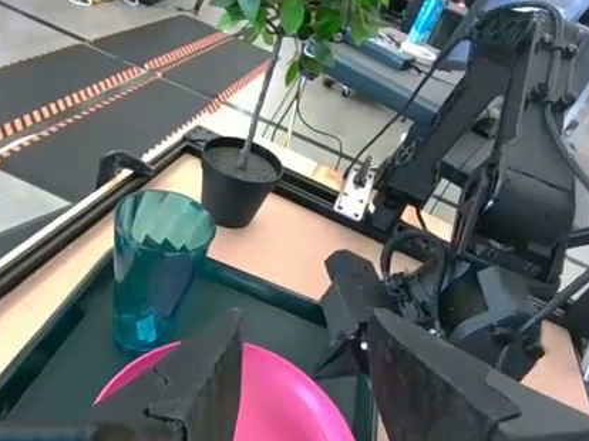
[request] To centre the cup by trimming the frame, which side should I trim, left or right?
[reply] Right
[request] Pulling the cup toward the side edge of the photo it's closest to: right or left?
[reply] Left
